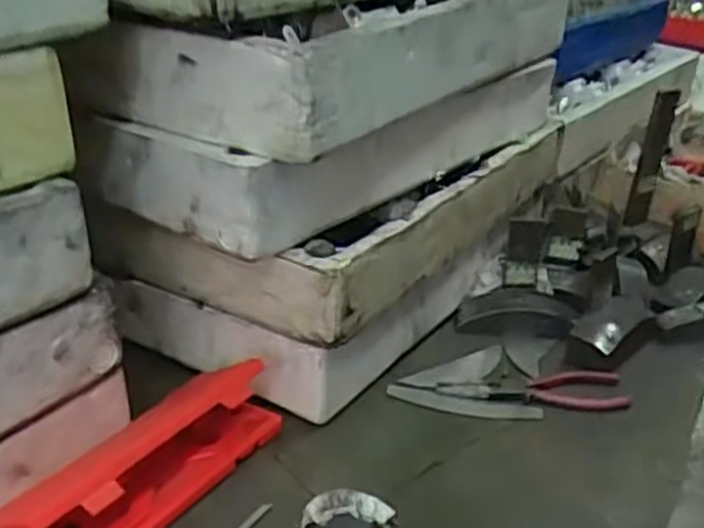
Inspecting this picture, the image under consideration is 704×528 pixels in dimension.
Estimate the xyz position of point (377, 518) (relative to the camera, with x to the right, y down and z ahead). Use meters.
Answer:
(0.019, 0.187, 0.558)

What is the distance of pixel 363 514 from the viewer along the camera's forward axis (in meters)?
0.553

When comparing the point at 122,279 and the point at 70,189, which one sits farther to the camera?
the point at 122,279

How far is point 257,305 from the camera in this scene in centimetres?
73.8

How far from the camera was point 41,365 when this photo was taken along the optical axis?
1.974ft

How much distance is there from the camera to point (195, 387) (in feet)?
2.418

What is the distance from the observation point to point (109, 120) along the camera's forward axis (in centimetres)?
72.1

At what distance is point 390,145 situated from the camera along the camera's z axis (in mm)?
768

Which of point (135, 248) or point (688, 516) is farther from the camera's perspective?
point (135, 248)

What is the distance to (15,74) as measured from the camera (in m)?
0.538

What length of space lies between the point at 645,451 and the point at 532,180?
44.6 centimetres

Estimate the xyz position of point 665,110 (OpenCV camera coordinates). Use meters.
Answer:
(0.442, -0.215, 1.122)

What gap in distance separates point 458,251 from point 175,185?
0.347 metres

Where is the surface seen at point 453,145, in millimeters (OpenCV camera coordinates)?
(113, -131, 890)

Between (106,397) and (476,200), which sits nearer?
(106,397)

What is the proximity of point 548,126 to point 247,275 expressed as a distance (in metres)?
0.571

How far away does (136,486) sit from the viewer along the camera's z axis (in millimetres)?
644

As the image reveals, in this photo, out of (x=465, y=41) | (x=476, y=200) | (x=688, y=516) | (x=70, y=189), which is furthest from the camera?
(x=476, y=200)

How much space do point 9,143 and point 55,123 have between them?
3.6 centimetres

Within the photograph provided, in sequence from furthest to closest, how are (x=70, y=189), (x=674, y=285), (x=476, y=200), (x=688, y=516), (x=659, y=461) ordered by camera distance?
(x=674, y=285), (x=476, y=200), (x=659, y=461), (x=688, y=516), (x=70, y=189)

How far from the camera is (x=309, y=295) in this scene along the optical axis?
691 mm

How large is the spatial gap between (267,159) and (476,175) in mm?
333

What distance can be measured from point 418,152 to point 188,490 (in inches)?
16.11
